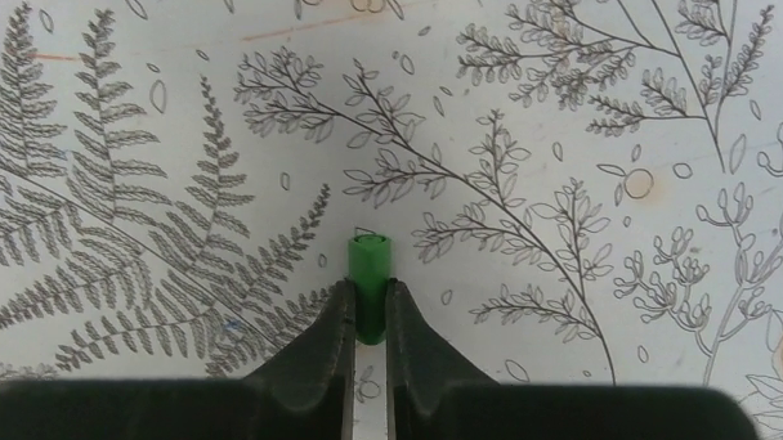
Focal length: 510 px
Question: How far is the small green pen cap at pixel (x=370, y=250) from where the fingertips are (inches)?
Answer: 0.6 in

